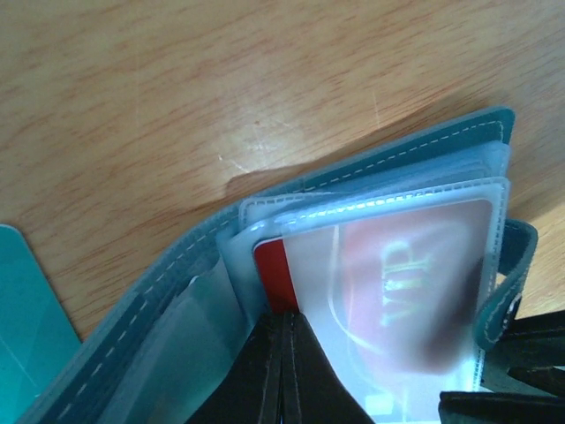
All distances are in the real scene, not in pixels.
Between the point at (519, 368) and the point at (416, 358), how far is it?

around 30 mm

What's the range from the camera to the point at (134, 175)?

around 64 mm

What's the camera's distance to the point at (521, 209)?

around 119 mm

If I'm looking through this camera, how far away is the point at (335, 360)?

around 102 mm

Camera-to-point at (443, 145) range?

around 83 mm

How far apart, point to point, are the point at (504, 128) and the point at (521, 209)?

around 47 mm

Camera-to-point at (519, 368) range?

around 99 mm

